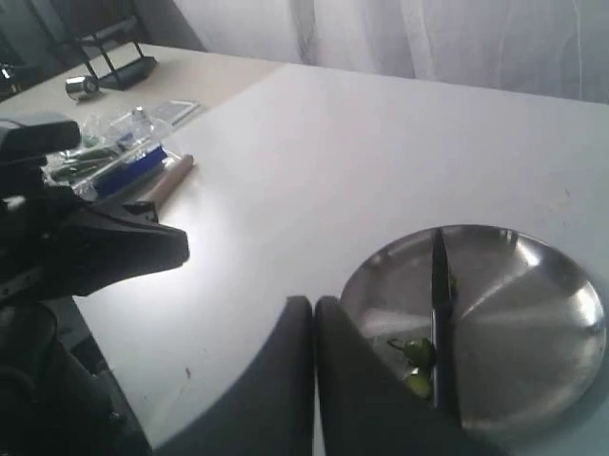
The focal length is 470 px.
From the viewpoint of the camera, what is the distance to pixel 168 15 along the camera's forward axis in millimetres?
1806

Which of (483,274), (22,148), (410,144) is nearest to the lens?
(22,148)

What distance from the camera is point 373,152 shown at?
0.782 meters

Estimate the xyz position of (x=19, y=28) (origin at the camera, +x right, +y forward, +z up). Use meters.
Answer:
(-1.407, 2.349, 0.891)

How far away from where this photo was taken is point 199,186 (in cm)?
85.8

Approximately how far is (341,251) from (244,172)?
1.023 feet

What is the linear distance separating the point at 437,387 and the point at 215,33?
4.637 ft

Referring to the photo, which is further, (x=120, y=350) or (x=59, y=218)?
(x=120, y=350)

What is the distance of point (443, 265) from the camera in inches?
20.42

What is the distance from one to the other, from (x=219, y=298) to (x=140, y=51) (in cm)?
152.7

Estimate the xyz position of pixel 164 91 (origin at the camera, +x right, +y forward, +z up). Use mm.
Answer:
(-401, 1363, 337)

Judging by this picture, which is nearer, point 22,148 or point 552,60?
point 22,148

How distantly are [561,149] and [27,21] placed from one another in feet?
8.400

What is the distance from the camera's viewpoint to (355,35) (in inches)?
42.29

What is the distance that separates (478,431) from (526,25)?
663mm

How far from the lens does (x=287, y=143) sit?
0.892 m

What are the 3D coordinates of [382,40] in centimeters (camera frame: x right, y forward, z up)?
(17.2, 102.6, 36.6)

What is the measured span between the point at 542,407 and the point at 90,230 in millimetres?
384

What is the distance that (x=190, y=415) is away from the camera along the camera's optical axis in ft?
1.592

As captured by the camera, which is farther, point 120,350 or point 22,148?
point 120,350

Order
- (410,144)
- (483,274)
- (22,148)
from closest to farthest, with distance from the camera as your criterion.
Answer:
(22,148)
(483,274)
(410,144)

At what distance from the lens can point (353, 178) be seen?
74.0cm

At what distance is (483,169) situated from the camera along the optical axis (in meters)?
0.666
